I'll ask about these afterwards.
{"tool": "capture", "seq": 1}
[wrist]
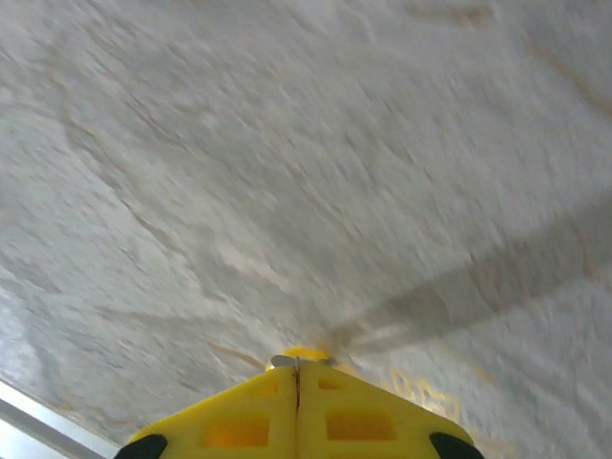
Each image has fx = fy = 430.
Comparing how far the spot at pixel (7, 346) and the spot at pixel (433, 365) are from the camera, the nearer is the spot at pixel (433, 365).
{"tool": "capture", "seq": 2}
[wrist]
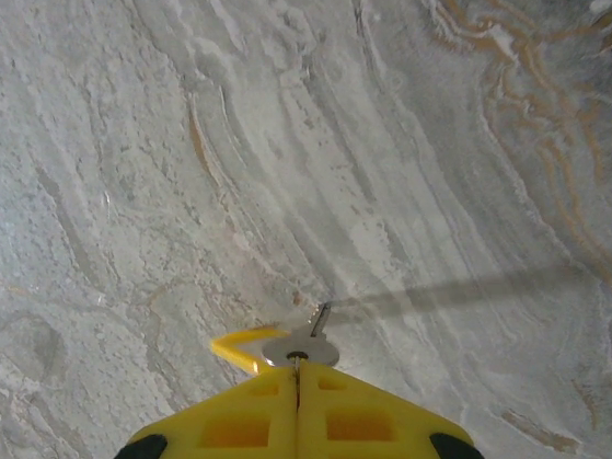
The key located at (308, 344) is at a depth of 11.9 centimetres.
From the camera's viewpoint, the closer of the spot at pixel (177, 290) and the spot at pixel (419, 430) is the spot at pixel (419, 430).
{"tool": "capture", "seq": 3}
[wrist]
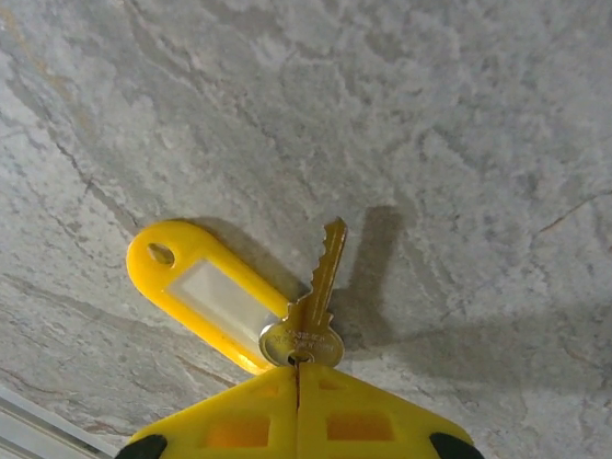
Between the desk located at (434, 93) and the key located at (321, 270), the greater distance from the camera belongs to the key.
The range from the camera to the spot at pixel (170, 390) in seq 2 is 15.4 centimetres.
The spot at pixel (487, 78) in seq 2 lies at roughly 11.0 centimetres from the camera.
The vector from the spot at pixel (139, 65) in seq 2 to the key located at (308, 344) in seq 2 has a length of 9.5 centimetres.
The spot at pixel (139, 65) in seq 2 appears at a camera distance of 12.4 centimetres.
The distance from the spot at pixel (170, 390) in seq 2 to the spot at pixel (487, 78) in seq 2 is 14.3 centimetres.
